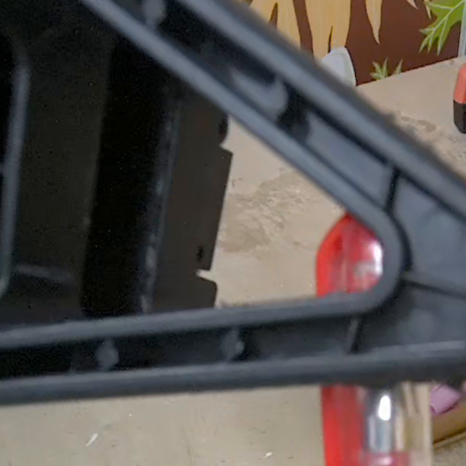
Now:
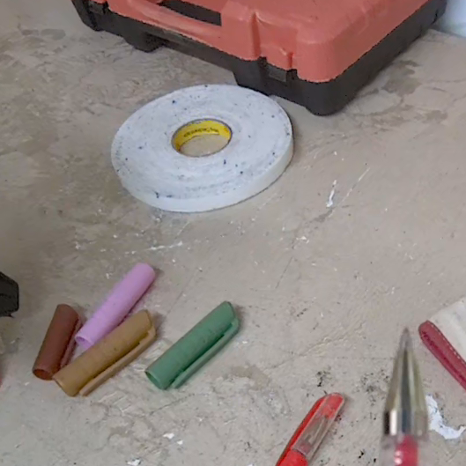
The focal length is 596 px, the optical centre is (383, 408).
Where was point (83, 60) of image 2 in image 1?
[448, 155]
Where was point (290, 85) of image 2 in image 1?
out of view
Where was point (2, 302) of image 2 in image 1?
hidden
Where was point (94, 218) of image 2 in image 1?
hidden
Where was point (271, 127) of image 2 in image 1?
out of view
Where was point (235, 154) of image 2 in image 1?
out of view
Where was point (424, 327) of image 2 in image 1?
out of view
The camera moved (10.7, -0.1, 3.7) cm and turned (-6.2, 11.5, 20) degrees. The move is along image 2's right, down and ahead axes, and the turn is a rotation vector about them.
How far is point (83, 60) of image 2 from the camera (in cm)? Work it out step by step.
Same point in image 1: (448, 155)
Lens distortion: small, but non-square pixels can throw off triangulation
Estimated depth: about 47.8 cm
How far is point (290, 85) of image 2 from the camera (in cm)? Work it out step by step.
Same point in image 1: out of view, so can't triangulate
Estimated depth: about 42.7 cm
